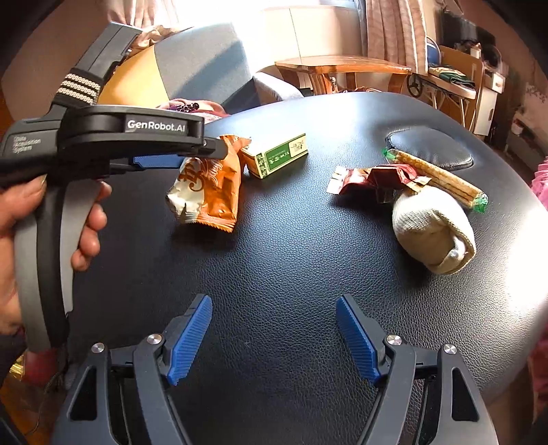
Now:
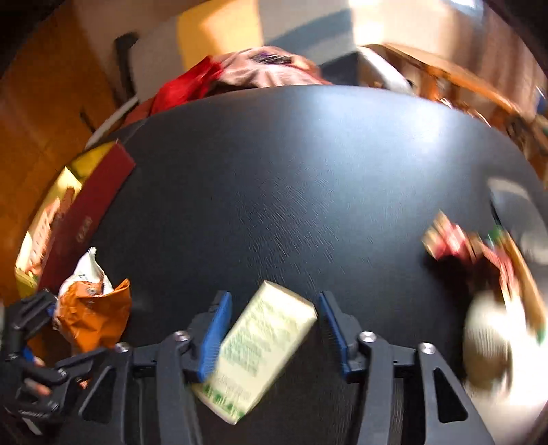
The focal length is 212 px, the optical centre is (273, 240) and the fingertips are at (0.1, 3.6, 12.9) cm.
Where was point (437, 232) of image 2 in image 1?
[336, 179]
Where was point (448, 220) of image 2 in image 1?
[344, 167]
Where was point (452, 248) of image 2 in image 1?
[355, 182]
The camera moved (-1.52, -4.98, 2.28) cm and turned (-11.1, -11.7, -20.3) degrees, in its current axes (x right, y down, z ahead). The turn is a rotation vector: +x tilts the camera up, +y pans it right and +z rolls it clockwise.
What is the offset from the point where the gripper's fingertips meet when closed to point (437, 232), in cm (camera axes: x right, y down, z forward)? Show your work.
In image 1: (336, 179)
Lens distortion: noticeable, but triangulation still works here
Without the rotation = (336, 179) rotated by (11.1, 11.7, 20.3) degrees = (422, 163)
Shift in y = 163 - 232 = -69 px
Pixels from centre = 163 - 240 = -77 px
Depth = (focal length * move down - pixels from centre * move ahead) / shift = (212 * (-4.98) - (-77) * 2.28) / (-69) = (-1055.76 - (-175.56)) / (-69) = -880.2 / (-69) = 12.8 cm
Right of the camera ~ 12.8 cm
Down from the camera ~ -0.6 cm
From the fingertips = (right, down, depth) - fingertips = (12.8, -0.6, 12.8) - (0.1, 3.6, 12.9) = (12.7, -4.2, -0.1) cm
If I closed now, would that point be between the fingertips? no
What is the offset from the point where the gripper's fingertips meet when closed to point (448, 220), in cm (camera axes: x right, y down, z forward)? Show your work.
In image 1: (344, 167)
Lens distortion: noticeable, but triangulation still works here
Without the rotation = (344, 167) rotated by (11.1, 11.7, 20.3) degrees = (439, 151)
Shift in y = 151 - 220 = -69 px
Pixels from centre = 151 - 240 = -89 px
Depth = (focal length * move down - pixels from centre * move ahead) / shift = (212 * (-4.98) - (-89) * 2.28) / (-69) = (-1055.76 - (-202.92)) / (-69) = -852.84 / (-69) = 12.4 cm
Right of the camera ~ 13.8 cm
Down from the camera ~ -1.5 cm
From the fingertips = (right, down, depth) - fingertips = (13.8, -1.5, 12.4) - (0.1, 3.6, 12.9) = (13.7, -5.1, -0.5) cm
If I closed now, would that point be between the fingertips? no
